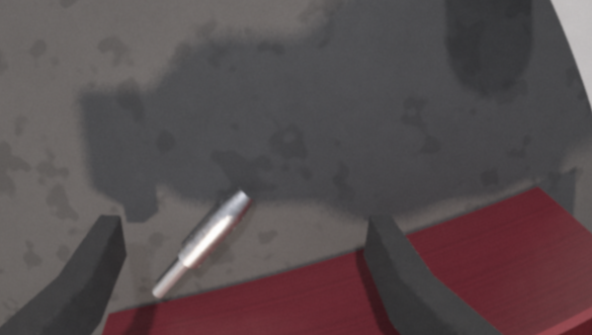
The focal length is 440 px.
From this vantage point, how far off is pixel (177, 35)?
Options: 100 mm | 51 mm | 26 mm
Answer:
100 mm
Tell me if pixel (91, 63) is farther away than pixel (147, 301).
Options: Yes | No
Answer:
No
Tell me how far into the scene the plug at (207, 237) sits, measured from the camera.
Options: 115 mm | 226 mm | 444 mm
Answer:
115 mm
Please give distance of the plug at (207, 237) from pixel (177, 35).
Options: 54 mm | 12 mm | 25 mm
Answer:
54 mm
For this image, determine the depth of pixel (139, 284).
Options: 75 mm | 129 mm
Answer:
129 mm
Give me the depth of pixel (544, 215).
Options: 199 mm | 118 mm
Answer:
118 mm
Q: distance between pixel (91, 63) and pixel (482, 49)?
Options: 203 mm | 104 mm
Answer:
104 mm
